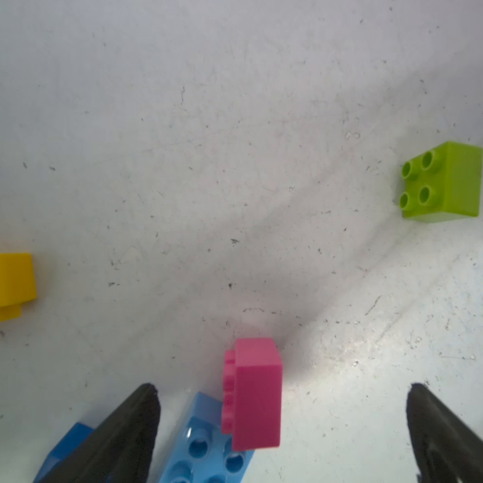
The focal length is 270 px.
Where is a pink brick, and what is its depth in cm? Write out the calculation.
Location: (252, 378)
Edge pixels: (224, 393), (281, 395)
Apparent size = sqrt((281 - 224)**2 + (395 - 393)**2) = 57 px
Physical size ~ 2.3 cm
Depth = focal length * physical size / apparent size = 270 * 2.3 / 57 = 10.9 cm
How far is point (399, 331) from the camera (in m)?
0.152
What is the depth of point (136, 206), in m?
0.125
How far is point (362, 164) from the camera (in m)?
0.148
